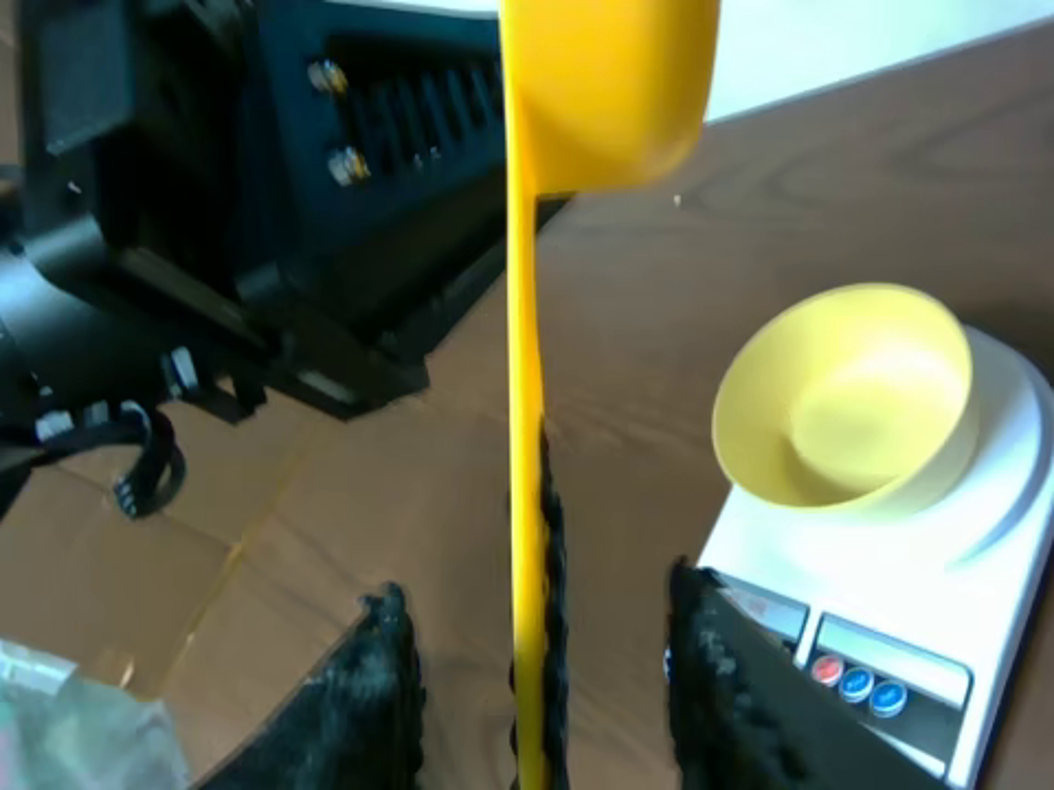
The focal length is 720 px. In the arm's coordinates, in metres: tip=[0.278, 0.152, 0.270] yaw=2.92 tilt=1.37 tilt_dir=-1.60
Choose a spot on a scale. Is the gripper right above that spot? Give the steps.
Scale: pixel (896, 600)
Where the gripper would land: below the picture
Gap right in the picture ≈ 0.002 m
Gap up in the picture ≈ 0.130 m
Picture right, in the arm's axes = (cos(yaw), sin(yaw)) = (cos(2.92), sin(2.92)) = (-0.976, 0.220)
Picture up, in the arm's axes = (-sin(yaw), cos(yaw)) = (-0.220, -0.976)
Move = gap right × picture right + gap up × picture up = 0.002 × (-0.976, 0.220) + 0.130 × (-0.220, -0.976) = (-0.031, -0.126) m
Goal = tip + move = (0.278, 0.152) + (-0.031, -0.126) = (0.247, 0.026) m
Distance to move = √((-0.031)² + (-0.126)²) = 0.130 m
Lined up (within 0.02 m)? 0.130 ≥ 0.02, so no
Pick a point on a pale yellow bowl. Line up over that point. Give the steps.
Pale yellow bowl: pixel (846, 404)
Where the gripper would land: below the picture
Gap right in the picture ≈ 0.023 m
Gap up in the picture ≈ 0.222 m
Picture right, in the arm's axes = (cos(yaw), sin(yaw)) = (cos(2.92), sin(2.92)) = (-0.976, 0.220)
Picture up, in the arm's axes = (-sin(yaw), cos(yaw)) = (-0.220, -0.976)
Move = gap right × picture right + gap up × picture up = 0.023 × (-0.976, 0.220) + 0.222 × (-0.220, -0.976) = (-0.071, -0.212) m
Goal = tip + move = (0.278, 0.152) + (-0.071, -0.212) = (0.207, -0.060) m
Distance to move = √((-0.071)² + (-0.212)²) = 0.224 m
Lined up to begin with (within 0.02 m)? 0.224 ≥ 0.02, so no
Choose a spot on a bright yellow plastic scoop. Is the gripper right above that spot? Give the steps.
Bright yellow plastic scoop: pixel (607, 58)
Where the gripper would land: below the picture
Gap right in the picture ≈ 0.049 m
Gap up in the picture ≈ 0.051 m
Picture right, in the arm's axes = (cos(yaw), sin(yaw)) = (cos(2.92), sin(2.92)) = (-0.976, 0.220)
Picture up, in the arm's axes = (-sin(yaw), cos(yaw)) = (-0.220, -0.976)
Move = gap right × picture right + gap up × picture up = 0.049 × (-0.976, 0.220) + 0.051 × (-0.220, -0.976) = (-0.059, -0.039) m
Goal = tip + move = (0.278, 0.152) + (-0.059, -0.039) = (0.219, 0.113) m
Distance to move = √((-0.059)² + (-0.039)²) = 0.071 m
Lined up (within 0.02 m)? 0.071 ≥ 0.02, so no
